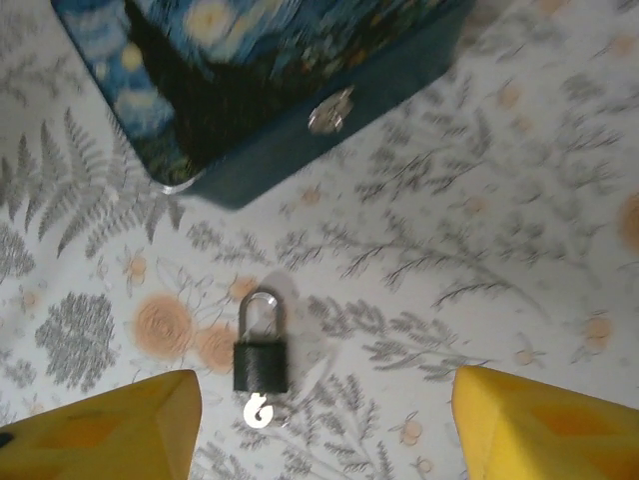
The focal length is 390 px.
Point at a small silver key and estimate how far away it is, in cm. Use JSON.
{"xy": [257, 410], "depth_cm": 23.0}
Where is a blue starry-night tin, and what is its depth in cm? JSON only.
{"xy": [250, 80], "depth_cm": 17.0}
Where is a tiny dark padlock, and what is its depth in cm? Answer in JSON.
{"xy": [261, 362], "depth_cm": 21.9}
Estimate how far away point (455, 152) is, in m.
0.230
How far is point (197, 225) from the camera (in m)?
0.247
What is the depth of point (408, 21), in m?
0.165
